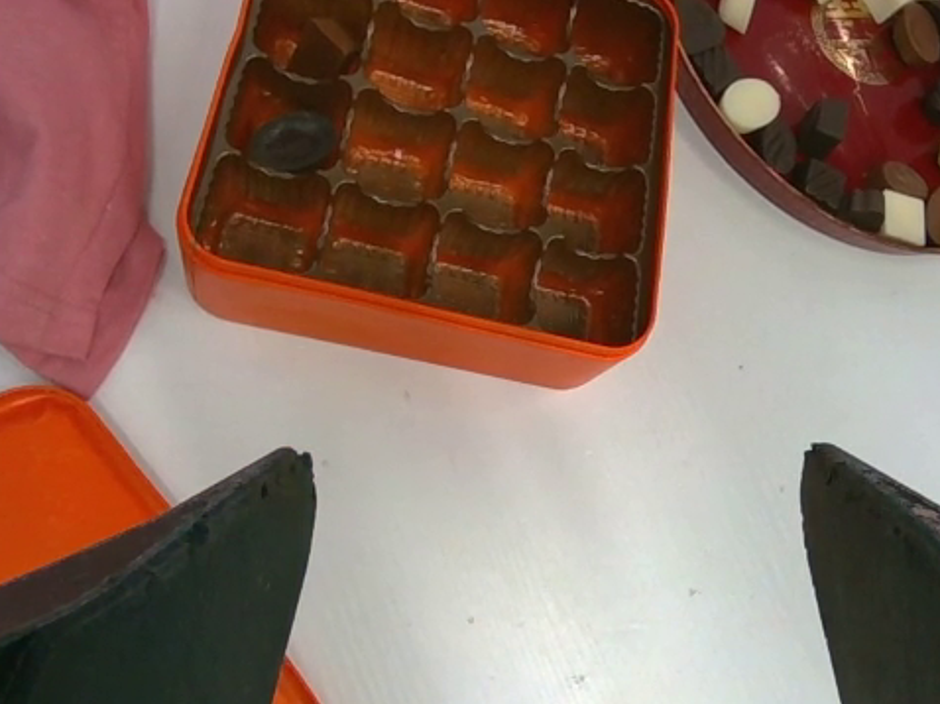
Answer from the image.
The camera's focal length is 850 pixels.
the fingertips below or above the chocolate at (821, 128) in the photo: below
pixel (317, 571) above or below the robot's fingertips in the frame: below
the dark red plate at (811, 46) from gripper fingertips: 41.8 centimeters
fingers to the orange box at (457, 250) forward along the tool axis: 17.9 centimeters
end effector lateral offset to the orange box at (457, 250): 4.3 centimeters to the left
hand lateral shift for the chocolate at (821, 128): 13.7 centimeters to the right
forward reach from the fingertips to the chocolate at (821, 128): 29.2 centimeters
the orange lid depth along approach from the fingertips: 7.4 centimeters
